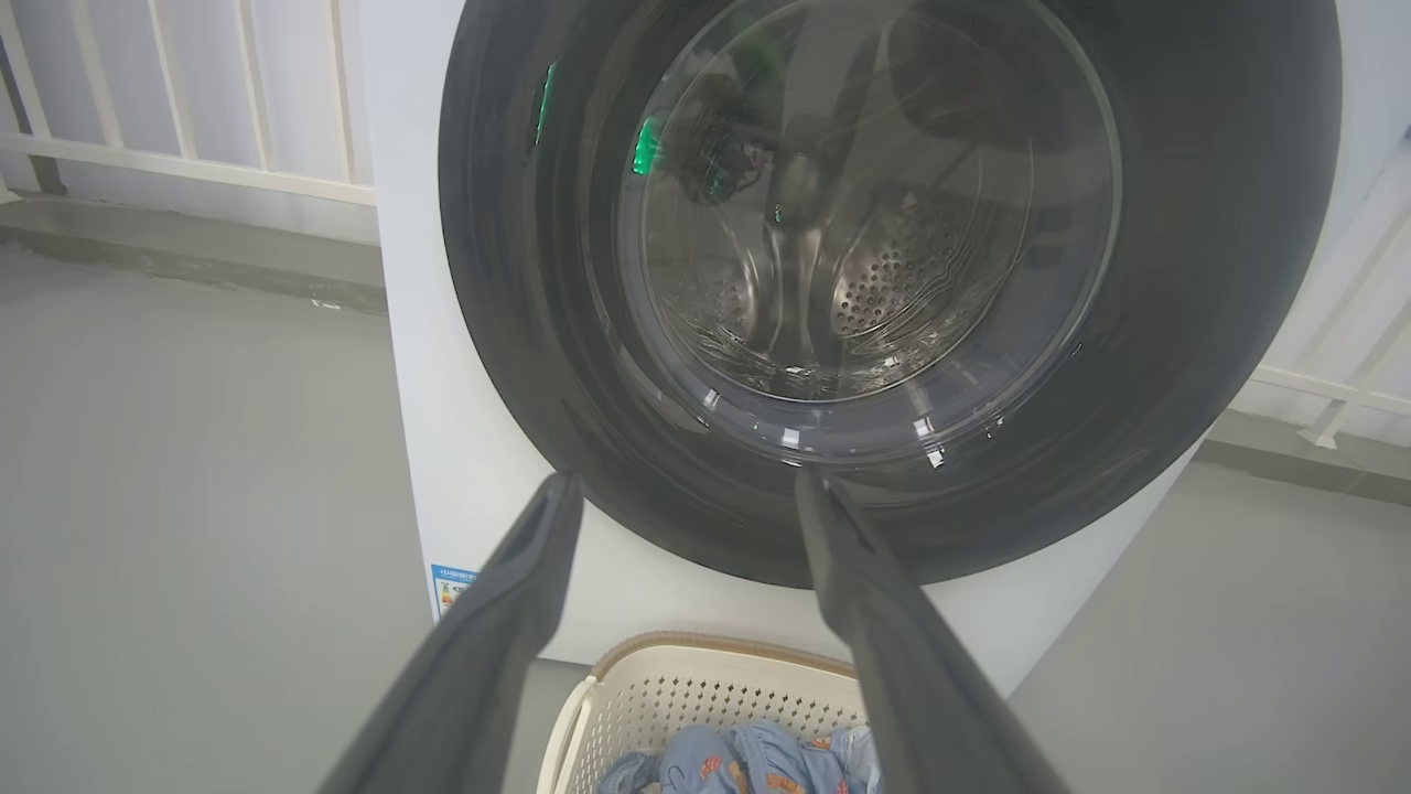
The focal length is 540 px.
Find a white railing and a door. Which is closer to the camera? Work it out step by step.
White railing: at (184, 161), depth ≈ 118.1 cm
Door: at (529, 331), depth ≈ 34.4 cm
Depths: 34.4 < 118.1
Closer: door
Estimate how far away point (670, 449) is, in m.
0.391
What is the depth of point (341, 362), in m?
1.060
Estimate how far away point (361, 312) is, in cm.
127.0
